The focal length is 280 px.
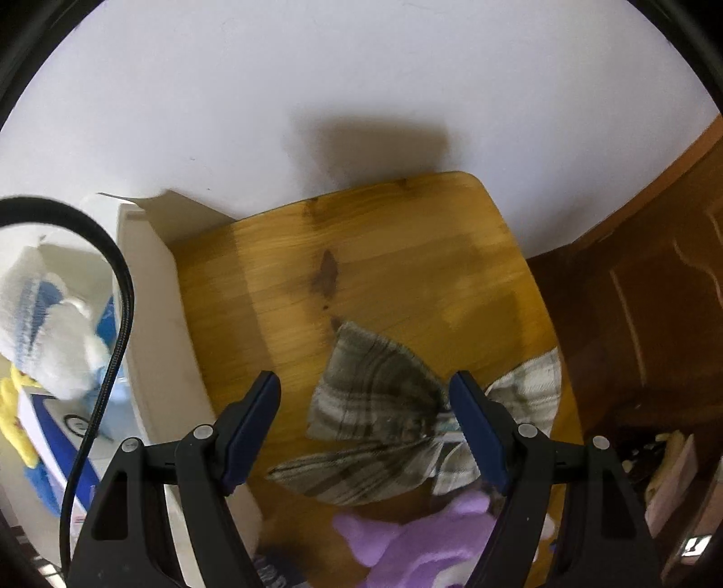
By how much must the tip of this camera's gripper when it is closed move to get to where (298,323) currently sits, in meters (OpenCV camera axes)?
(-0.038, -0.021, 0.038)

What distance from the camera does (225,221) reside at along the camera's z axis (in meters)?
0.182

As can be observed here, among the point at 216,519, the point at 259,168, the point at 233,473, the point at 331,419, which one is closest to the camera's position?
the point at 216,519

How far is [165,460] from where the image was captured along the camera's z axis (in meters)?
0.058

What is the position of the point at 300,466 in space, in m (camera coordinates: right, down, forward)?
(-0.028, 0.076, 0.110)

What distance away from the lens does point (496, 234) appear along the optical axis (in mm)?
214

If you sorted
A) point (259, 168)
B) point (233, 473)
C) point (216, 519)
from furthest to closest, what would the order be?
point (259, 168), point (233, 473), point (216, 519)

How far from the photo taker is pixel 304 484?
114 mm

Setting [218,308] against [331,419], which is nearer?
[331,419]

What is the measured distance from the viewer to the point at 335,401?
3.95 inches

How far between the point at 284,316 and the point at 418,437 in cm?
10.7

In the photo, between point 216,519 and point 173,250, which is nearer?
point 216,519

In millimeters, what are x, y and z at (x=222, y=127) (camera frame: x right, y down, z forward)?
(-72, -90, 110)

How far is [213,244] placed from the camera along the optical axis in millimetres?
176

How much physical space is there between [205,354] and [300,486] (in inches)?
3.90

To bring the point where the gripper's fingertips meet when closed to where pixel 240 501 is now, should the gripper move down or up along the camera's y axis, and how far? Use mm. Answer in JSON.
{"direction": "down", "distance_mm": 79}

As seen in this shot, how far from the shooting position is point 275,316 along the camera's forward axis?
0.168m

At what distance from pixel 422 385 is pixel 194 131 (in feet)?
0.544

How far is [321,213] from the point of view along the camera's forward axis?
0.630 ft

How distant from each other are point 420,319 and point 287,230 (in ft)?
0.360

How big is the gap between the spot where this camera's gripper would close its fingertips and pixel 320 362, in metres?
0.042

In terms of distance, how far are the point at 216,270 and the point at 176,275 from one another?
33 millimetres

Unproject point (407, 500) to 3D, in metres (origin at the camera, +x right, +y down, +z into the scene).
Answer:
(0.030, 0.127, 0.143)

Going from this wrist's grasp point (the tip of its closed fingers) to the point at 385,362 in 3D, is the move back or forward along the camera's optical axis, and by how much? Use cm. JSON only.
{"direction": "back", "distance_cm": 2.7}

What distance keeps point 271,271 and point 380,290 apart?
2.89 inches

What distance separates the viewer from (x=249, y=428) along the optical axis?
0.077 meters

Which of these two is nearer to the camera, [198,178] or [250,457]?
[250,457]
